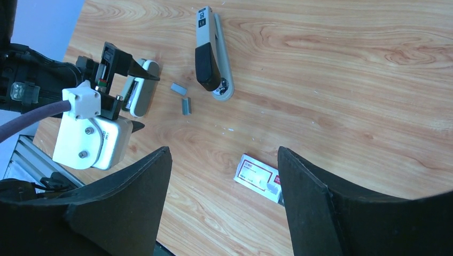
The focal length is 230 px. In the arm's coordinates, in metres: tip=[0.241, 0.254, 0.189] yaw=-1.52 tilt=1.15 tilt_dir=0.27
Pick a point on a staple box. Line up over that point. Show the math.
Staple box: pixel (258, 176)
Where the gripper would land: (279, 166)
Gap right in the image ≈ -0.025 m
Gap up in the image ≈ -0.014 m
Image right, in the arm's axes = (cos(yaw), sin(yaw)) = (cos(-1.52), sin(-1.52)) = (0.051, -0.999)
Image up, in the arm's axes = (-sin(yaw), cos(yaw)) = (0.999, 0.051)
Move = gap right × image right + gap up × image up = -0.025 × (0.051, -0.999) + (-0.014) × (0.999, 0.051) = (-0.015, 0.024) m
Goal = tip + move = (0.241, 0.254) + (-0.015, 0.024) = (0.226, 0.278) m
Length of the move = √((-0.015)² + 0.024²) = 0.028 m
Lined up before moving (within 0.02 m)? 0.028 ≥ 0.02, so no
